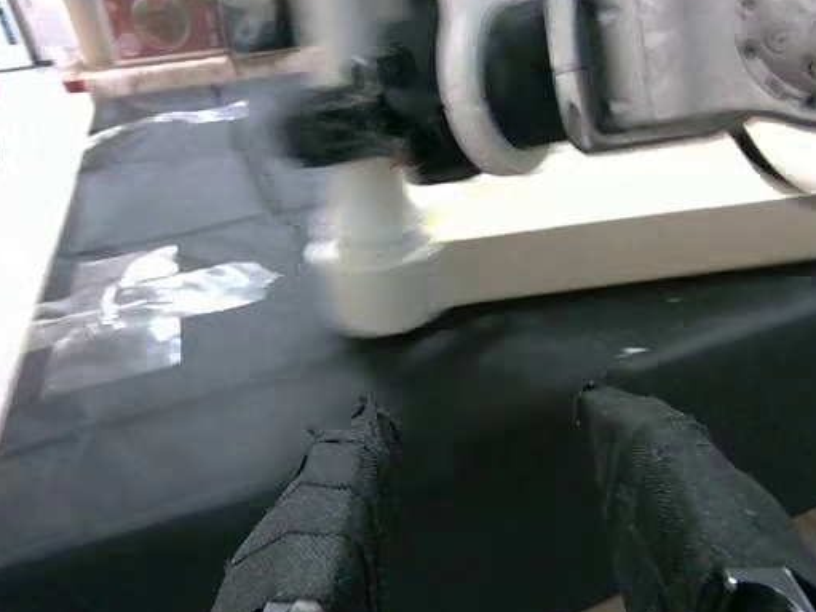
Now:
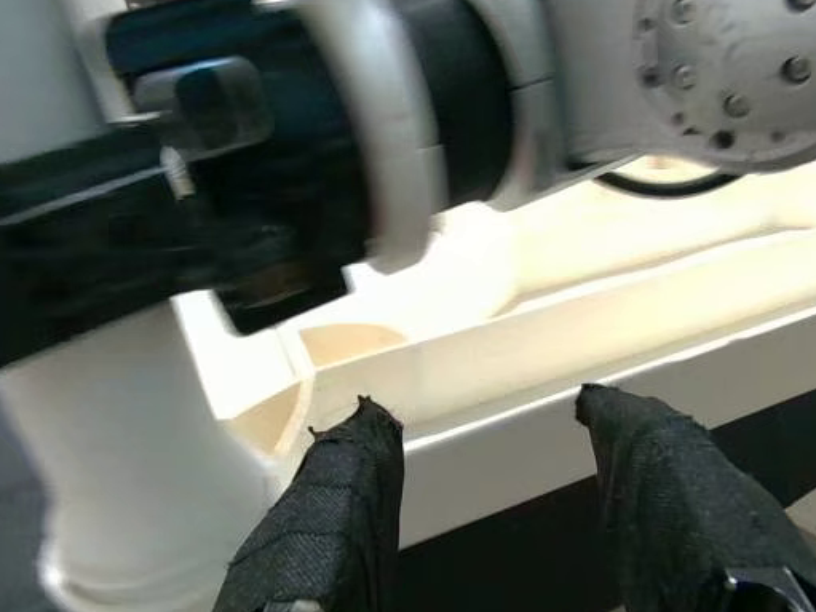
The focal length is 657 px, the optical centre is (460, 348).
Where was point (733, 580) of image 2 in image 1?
on the gripper
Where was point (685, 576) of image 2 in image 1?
on the gripper
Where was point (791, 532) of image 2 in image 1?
on the gripper
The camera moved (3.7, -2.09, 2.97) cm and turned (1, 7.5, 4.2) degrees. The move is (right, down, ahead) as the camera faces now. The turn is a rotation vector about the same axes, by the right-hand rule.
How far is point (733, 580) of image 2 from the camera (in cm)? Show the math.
Match in image 1: it moves with the camera, so can't triangulate
Depth by eye: about 6.1 cm
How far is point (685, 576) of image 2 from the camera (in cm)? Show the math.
Match in image 1: it moves with the camera, so can't triangulate
Depth by eye: about 6.7 cm
